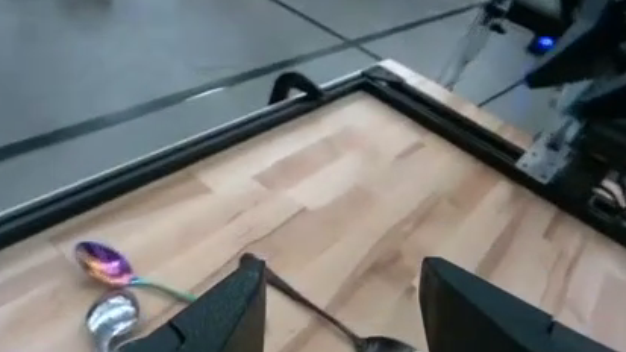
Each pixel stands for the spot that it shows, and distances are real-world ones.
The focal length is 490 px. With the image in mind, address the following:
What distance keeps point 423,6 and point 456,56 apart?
348.2cm

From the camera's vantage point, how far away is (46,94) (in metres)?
2.04

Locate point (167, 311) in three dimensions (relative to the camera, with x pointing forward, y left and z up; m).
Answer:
(0.408, 0.123, -0.115)

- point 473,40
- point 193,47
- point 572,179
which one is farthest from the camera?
point 193,47

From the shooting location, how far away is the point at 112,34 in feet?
8.59

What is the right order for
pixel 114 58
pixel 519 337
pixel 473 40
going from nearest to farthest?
pixel 519 337 → pixel 473 40 → pixel 114 58

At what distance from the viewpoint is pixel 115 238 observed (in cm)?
45.2

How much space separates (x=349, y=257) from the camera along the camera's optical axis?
521 millimetres

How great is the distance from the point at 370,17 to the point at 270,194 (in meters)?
3.65

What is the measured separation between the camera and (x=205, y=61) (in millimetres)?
2656

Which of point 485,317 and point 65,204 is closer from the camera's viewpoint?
point 485,317

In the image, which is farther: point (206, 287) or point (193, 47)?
point (193, 47)

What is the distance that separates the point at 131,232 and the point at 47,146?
157.3cm

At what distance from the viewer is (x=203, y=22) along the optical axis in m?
3.06

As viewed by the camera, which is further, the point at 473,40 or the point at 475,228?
the point at 473,40

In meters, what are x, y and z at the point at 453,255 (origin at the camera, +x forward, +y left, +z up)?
(0.571, -0.163, -0.093)

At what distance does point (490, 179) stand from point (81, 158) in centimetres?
155.0

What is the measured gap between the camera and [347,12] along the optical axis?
389.6 cm

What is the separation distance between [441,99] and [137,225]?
0.61 metres

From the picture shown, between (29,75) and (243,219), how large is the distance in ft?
6.71

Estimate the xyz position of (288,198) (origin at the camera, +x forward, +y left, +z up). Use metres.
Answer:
(0.570, 0.028, -0.026)

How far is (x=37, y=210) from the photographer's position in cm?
43.6

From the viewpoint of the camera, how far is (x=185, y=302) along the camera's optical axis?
0.42m
